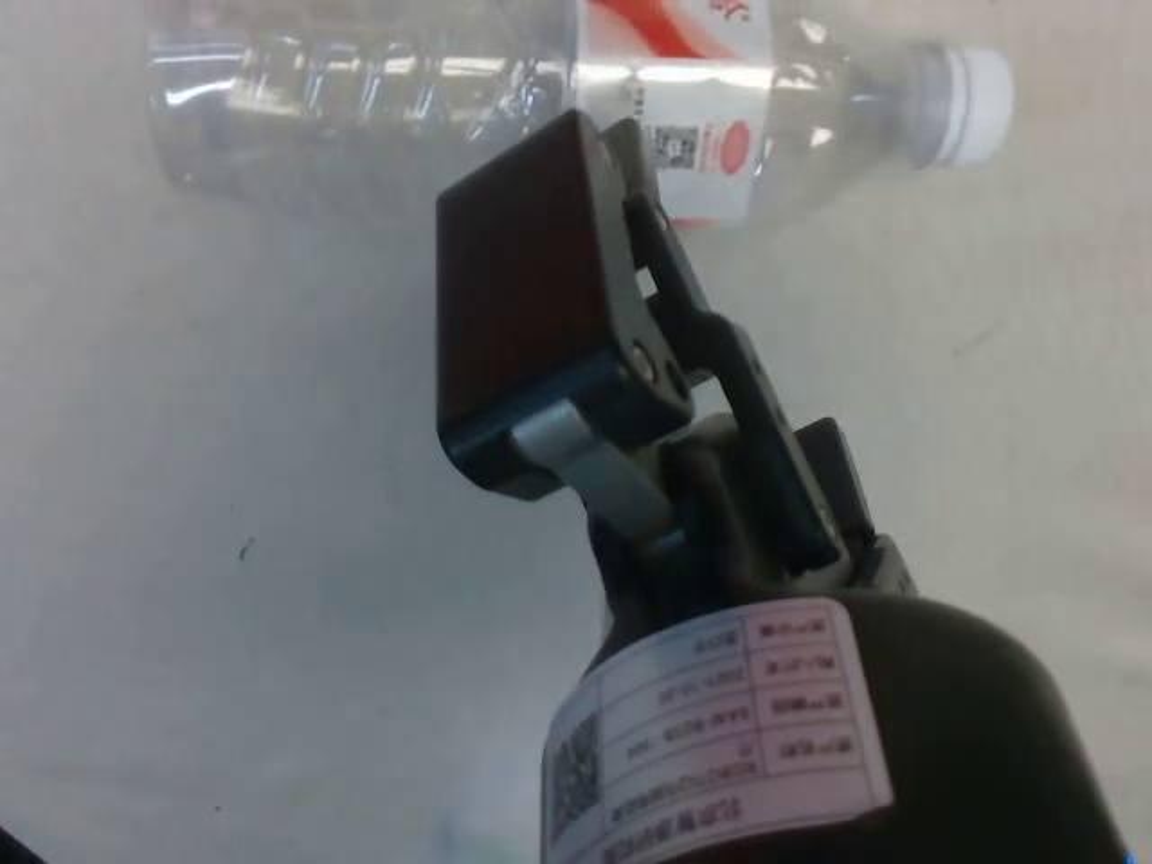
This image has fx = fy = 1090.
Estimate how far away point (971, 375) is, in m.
0.411
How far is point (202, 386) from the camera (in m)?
0.400
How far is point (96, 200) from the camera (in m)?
0.348
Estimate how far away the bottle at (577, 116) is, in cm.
28.1
